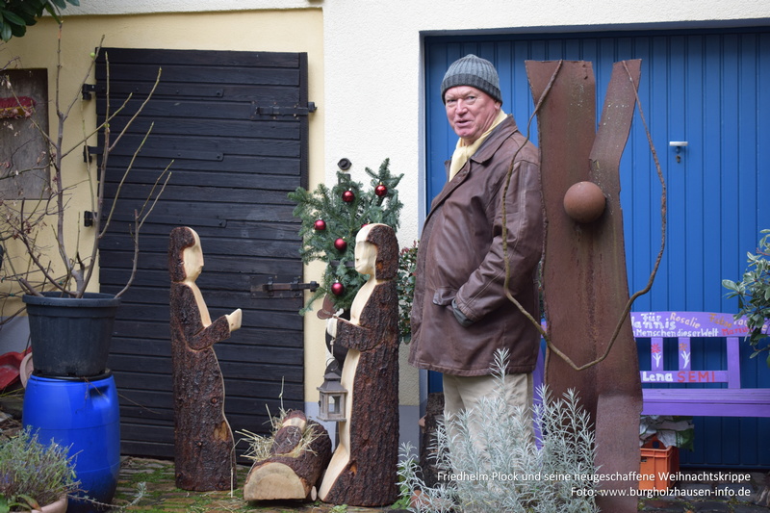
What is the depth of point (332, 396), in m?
4.699
